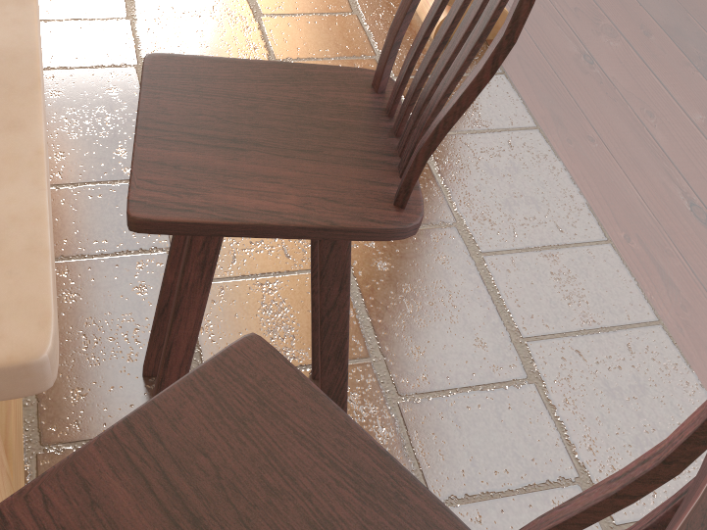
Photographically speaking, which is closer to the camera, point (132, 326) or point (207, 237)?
point (207, 237)

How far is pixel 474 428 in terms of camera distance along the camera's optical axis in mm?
2055

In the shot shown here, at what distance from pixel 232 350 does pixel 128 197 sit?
0.96 ft

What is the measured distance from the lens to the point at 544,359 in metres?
2.23

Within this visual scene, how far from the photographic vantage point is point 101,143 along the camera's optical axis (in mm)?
2507

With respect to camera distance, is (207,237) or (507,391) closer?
(207,237)

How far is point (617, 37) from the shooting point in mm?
3355

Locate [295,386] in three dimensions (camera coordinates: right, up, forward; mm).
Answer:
(-68, -143, 1024)

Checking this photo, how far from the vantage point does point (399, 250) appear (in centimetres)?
241

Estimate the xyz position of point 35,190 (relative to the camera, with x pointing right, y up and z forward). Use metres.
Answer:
(-0.23, 0.05, 0.62)

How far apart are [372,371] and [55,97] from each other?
1325 mm

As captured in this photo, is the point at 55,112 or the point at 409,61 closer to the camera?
the point at 409,61

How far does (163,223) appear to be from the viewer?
117 cm

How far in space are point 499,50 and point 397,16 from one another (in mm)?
373

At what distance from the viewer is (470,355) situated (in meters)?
2.20

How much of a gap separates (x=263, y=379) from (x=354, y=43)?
2235mm

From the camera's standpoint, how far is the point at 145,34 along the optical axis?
2.90m

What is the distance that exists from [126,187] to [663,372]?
151 centimetres

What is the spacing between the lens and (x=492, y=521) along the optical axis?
1902 millimetres

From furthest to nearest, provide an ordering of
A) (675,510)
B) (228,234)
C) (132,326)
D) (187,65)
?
1. (132,326)
2. (187,65)
3. (228,234)
4. (675,510)

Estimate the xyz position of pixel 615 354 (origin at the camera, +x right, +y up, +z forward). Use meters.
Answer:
(0.67, -0.23, 2.28)

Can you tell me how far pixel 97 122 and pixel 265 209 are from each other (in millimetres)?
1533

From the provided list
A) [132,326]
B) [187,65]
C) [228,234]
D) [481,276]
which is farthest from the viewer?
[481,276]
